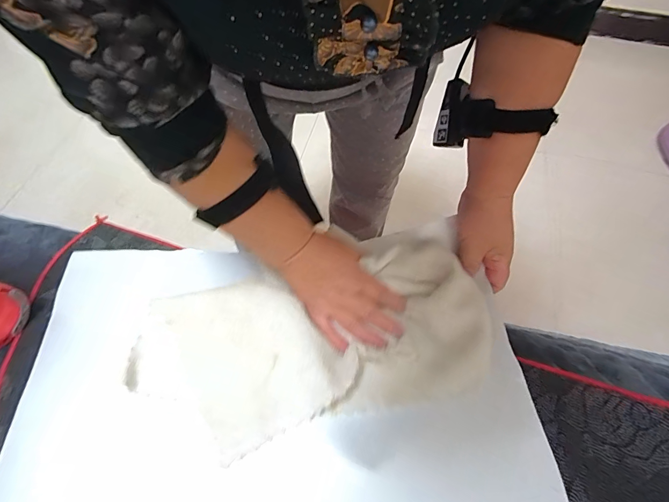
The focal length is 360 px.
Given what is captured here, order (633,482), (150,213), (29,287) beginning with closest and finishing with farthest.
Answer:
(633,482)
(29,287)
(150,213)

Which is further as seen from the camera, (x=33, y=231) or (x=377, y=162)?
(x=377, y=162)

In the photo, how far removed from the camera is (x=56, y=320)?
1.278 feet

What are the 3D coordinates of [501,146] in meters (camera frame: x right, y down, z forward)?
(0.160, -0.100, 0.342)

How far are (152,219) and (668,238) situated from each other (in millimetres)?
1599

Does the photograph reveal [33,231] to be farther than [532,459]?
Yes

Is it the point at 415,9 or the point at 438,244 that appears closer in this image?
the point at 415,9

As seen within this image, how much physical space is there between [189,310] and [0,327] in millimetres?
201

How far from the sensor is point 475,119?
0.360 m

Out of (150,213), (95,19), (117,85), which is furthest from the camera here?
(150,213)

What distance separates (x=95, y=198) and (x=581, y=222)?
1.804 m

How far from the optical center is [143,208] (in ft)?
3.533

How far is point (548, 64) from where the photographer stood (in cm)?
31.2

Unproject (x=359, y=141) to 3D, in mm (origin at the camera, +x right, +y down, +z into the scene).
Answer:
(40, -177, 577)

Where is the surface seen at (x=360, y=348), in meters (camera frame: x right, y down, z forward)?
(0.026, 0.097, 0.357)

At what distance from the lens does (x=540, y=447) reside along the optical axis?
12.83 inches

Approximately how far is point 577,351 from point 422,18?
371 mm

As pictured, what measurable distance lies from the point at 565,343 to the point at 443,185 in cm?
83.4

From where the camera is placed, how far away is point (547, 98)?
0.326m

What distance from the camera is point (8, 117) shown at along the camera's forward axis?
1203 millimetres

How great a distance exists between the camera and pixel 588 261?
1.343 meters

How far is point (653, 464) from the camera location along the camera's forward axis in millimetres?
312

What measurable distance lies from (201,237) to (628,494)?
3.117ft
